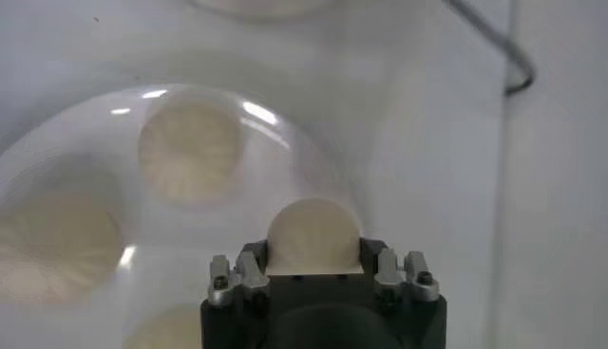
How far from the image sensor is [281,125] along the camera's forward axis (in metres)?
0.278

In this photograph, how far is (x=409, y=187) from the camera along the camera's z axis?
33.3cm

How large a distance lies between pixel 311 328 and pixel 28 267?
240mm

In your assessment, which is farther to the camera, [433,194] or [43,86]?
[433,194]

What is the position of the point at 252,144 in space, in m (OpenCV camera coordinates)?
(-0.048, -0.032, 0.281)

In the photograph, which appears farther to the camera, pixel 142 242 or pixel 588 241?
pixel 588 241

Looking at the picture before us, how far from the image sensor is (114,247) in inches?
10.12

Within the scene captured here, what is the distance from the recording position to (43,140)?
0.233 metres

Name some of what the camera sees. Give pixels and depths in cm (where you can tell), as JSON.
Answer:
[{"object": "held baozi", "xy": [313, 235], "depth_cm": 22.7}, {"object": "dark cable", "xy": [503, 45]}]

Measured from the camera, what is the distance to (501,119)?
37.0cm

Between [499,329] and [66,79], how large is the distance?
497mm

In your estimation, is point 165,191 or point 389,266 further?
point 165,191

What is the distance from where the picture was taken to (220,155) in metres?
0.277

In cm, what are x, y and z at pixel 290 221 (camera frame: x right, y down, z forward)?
(-1.2, 3.0, 22.8)

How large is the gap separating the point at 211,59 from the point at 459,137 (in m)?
0.278

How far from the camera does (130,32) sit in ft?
0.916

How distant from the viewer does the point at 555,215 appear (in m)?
0.378

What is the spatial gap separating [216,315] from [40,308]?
19.7cm
